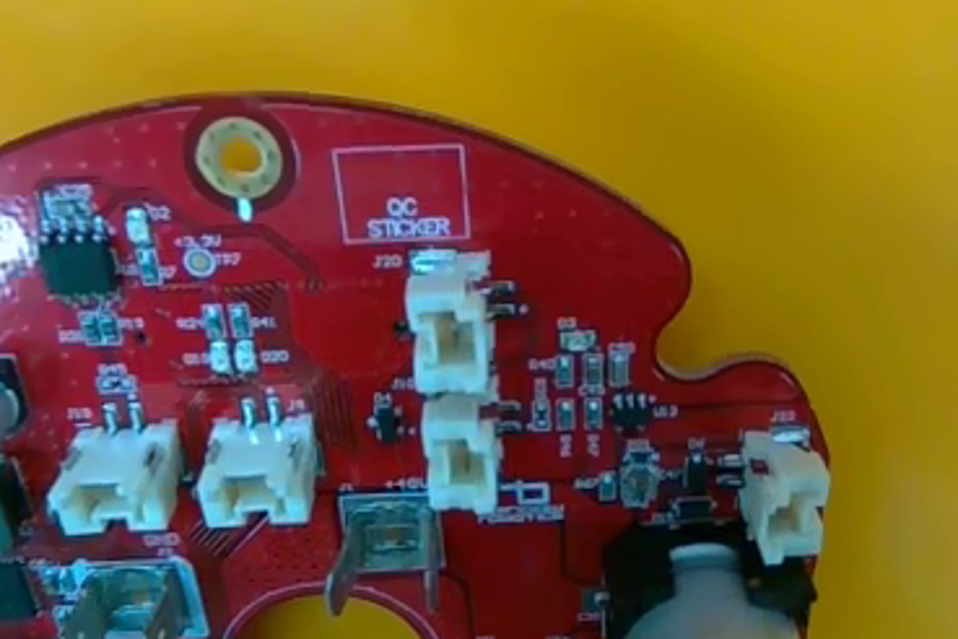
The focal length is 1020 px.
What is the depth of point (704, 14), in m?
0.084
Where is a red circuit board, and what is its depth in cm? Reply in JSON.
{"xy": [320, 279], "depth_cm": 7.6}
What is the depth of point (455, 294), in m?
0.072
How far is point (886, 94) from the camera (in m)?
0.086
